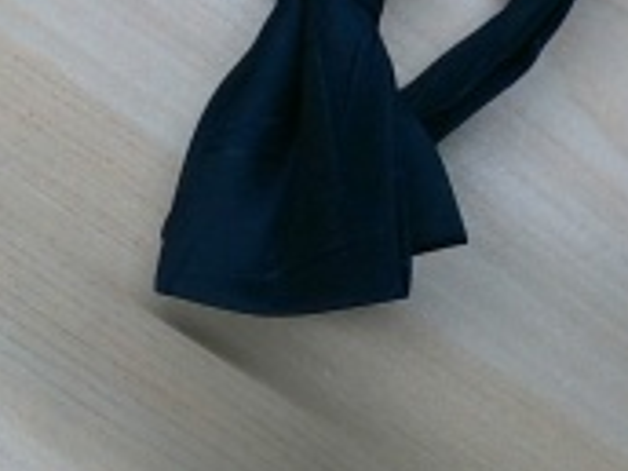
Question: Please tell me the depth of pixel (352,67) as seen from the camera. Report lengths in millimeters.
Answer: 129 mm

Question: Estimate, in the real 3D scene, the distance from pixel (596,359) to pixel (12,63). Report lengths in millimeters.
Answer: 128 mm

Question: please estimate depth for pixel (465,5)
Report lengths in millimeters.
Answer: 167 mm

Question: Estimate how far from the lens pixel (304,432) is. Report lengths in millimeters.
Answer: 150 mm

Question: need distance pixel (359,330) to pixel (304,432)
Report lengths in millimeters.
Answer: 22 mm

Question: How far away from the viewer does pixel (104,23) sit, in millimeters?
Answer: 158 mm

